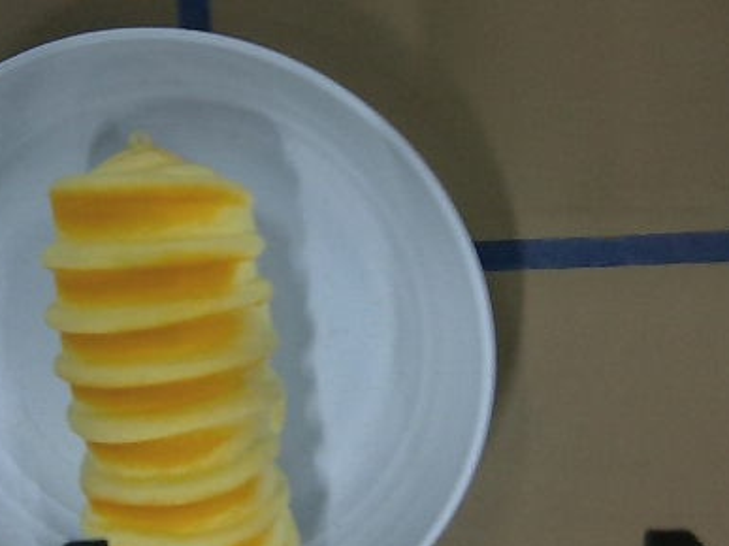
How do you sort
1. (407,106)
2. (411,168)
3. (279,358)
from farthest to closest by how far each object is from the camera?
1. (279,358)
2. (407,106)
3. (411,168)

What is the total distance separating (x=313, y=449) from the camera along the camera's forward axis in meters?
0.298

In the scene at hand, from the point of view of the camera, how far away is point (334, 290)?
0.283 metres

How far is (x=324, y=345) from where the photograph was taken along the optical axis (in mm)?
288

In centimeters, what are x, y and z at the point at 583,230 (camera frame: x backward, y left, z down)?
(-27.7, -6.8, -1.3)

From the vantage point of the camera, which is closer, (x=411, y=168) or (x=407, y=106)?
(x=411, y=168)

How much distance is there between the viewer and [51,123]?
0.863 feet

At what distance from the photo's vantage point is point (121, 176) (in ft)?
0.792

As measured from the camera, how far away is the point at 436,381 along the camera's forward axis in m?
0.277

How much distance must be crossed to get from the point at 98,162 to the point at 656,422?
0.198 metres

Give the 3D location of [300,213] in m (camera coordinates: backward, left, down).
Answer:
(-0.277, 0.020, -0.019)

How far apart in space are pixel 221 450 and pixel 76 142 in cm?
10.6

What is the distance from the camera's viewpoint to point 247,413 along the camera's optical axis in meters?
0.255

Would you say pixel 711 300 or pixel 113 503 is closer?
pixel 113 503

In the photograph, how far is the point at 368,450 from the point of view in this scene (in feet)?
0.963

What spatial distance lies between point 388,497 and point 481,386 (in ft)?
0.174

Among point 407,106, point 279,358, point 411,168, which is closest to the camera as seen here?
point 411,168

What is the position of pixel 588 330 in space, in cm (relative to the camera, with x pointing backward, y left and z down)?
(-28.5, -7.1, 1.8)

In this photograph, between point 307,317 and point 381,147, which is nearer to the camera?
point 381,147

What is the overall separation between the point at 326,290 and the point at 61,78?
0.343 feet

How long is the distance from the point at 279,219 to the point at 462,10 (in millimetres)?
85

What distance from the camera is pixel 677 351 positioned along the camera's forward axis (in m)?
0.286

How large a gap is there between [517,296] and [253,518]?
10.7cm
